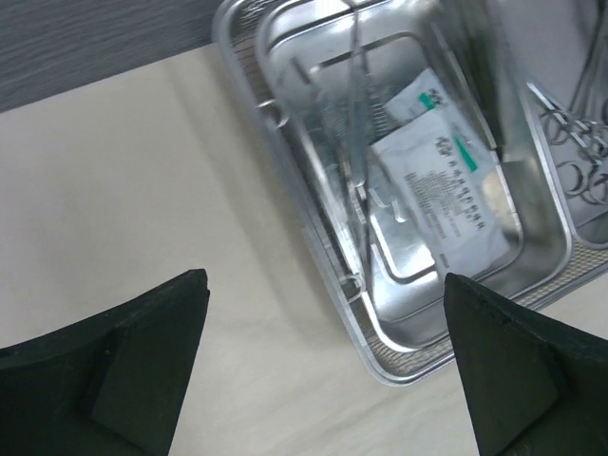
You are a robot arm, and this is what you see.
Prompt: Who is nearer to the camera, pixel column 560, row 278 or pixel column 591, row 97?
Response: pixel column 560, row 278

